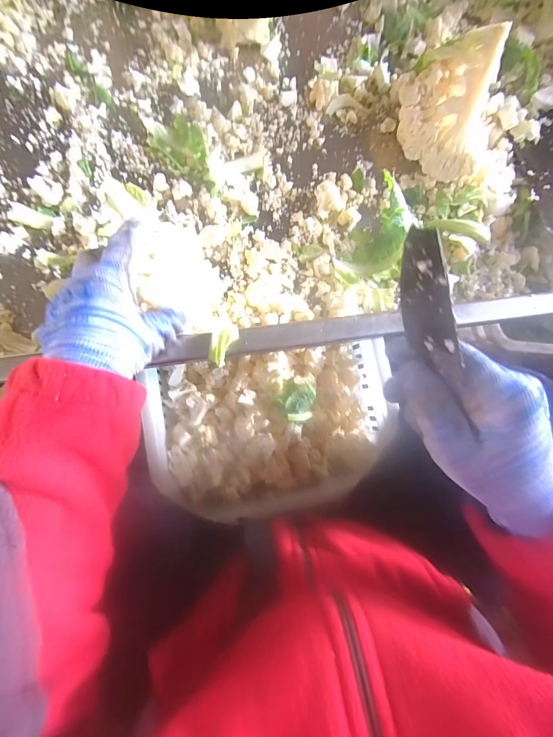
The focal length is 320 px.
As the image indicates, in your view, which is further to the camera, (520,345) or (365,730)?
(520,345)

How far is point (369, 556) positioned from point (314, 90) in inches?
19.26

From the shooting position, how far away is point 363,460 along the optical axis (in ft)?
1.690

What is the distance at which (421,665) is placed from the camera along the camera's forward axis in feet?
0.514

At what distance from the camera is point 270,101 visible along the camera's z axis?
14.19 inches

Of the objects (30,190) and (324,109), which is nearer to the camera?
(30,190)

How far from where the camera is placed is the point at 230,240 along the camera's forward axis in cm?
33.7

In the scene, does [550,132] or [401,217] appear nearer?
[401,217]

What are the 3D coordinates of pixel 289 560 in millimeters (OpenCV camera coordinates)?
(12, 173, 292)

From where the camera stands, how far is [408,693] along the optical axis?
0.151 meters

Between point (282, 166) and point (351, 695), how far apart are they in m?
0.427

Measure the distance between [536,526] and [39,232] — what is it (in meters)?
0.454

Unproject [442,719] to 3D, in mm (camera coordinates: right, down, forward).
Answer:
(73, 154, 143)

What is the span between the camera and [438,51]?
0.319m

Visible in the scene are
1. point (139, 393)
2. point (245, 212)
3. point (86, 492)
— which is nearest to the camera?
point (86, 492)

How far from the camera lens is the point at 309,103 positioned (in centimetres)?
36.5

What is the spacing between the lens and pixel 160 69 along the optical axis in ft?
1.142

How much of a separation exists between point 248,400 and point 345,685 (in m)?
0.337

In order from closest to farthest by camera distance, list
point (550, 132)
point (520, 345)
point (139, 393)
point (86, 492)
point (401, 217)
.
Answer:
1. point (86, 492)
2. point (139, 393)
3. point (401, 217)
4. point (550, 132)
5. point (520, 345)

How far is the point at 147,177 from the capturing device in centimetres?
33.8

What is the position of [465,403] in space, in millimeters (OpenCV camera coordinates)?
(109, 20, 187)

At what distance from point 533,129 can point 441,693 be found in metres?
0.520

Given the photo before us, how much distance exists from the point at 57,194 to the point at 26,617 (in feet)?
1.132
